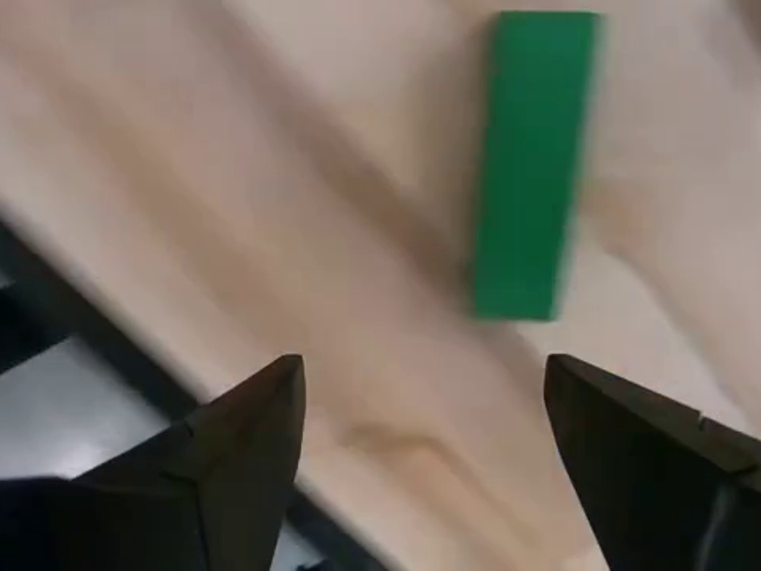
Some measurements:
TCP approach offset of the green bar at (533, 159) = 4 centimeters
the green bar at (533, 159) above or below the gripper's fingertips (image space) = above
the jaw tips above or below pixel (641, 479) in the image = above
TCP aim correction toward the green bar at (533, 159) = 3 centimeters to the right, then 4 centimeters up
